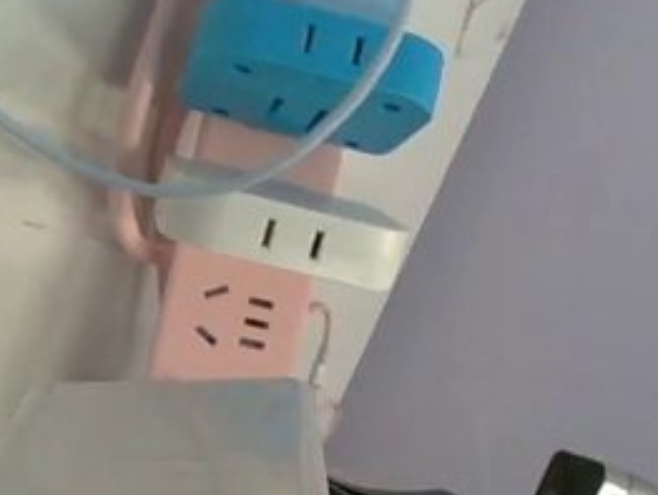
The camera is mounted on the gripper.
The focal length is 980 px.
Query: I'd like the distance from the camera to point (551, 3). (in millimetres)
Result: 704 millimetres
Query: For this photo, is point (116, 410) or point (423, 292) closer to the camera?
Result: Point (116, 410)
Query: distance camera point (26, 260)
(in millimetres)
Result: 288 millimetres
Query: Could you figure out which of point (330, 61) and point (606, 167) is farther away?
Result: Point (606, 167)
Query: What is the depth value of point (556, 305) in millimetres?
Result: 684 millimetres
